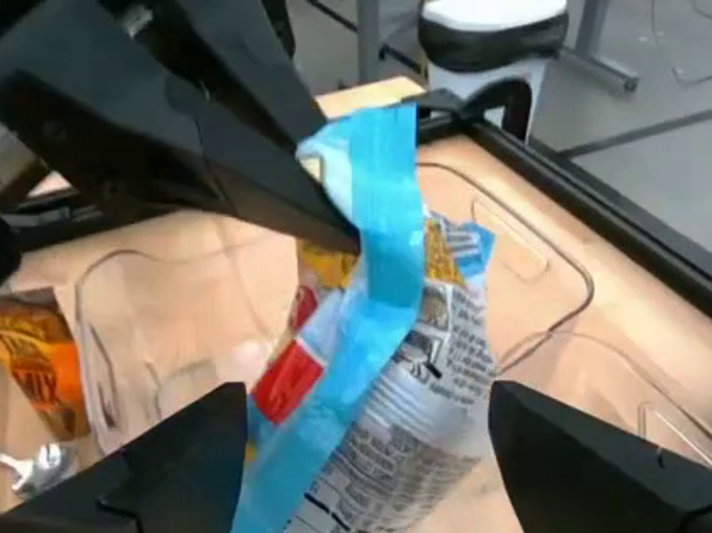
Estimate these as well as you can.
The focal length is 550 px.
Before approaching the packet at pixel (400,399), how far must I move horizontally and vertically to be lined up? Right: 0.006 m; up: 0.002 m.
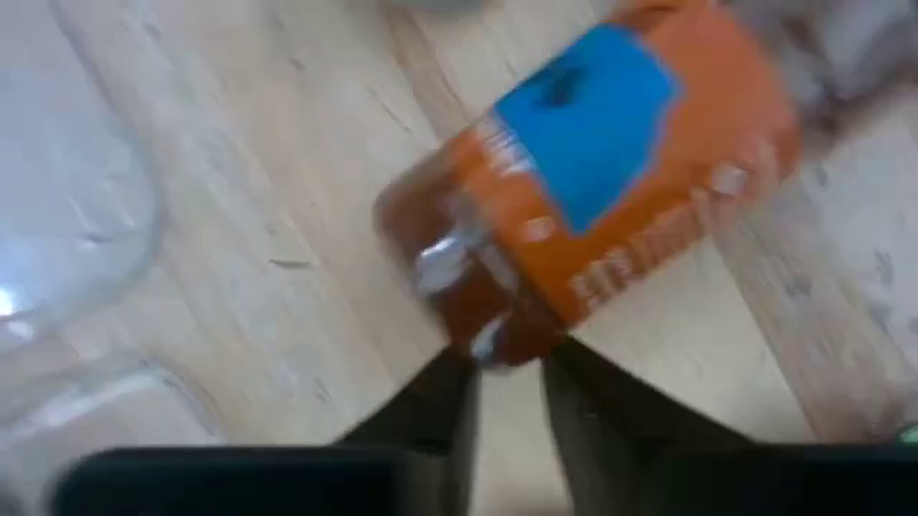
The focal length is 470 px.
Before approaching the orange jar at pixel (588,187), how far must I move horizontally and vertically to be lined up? Right: 0.012 m; up: 0.040 m.
